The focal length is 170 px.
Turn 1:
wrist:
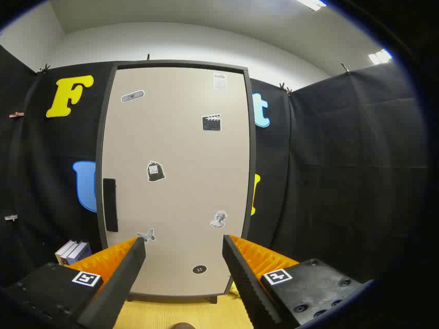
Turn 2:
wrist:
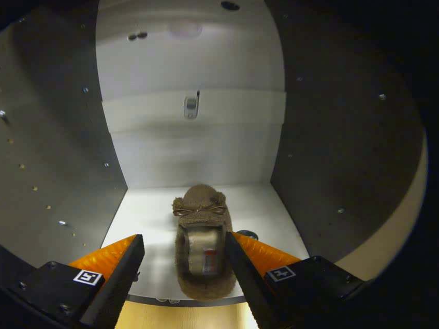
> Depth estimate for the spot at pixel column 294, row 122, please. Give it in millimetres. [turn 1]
1153
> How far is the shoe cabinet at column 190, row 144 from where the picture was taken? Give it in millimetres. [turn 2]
310
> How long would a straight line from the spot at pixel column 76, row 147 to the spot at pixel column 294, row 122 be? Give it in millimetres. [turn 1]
1409
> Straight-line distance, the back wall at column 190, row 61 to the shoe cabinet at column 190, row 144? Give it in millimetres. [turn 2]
172
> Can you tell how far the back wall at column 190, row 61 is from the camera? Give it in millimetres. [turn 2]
226
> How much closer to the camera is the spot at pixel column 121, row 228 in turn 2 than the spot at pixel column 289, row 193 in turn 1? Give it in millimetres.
897
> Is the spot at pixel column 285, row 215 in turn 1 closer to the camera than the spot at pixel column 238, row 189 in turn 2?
No.
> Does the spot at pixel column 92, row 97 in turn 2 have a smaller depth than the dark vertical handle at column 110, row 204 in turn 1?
Yes.
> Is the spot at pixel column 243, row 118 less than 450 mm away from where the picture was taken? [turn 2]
Yes.
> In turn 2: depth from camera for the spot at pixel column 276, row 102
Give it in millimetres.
285
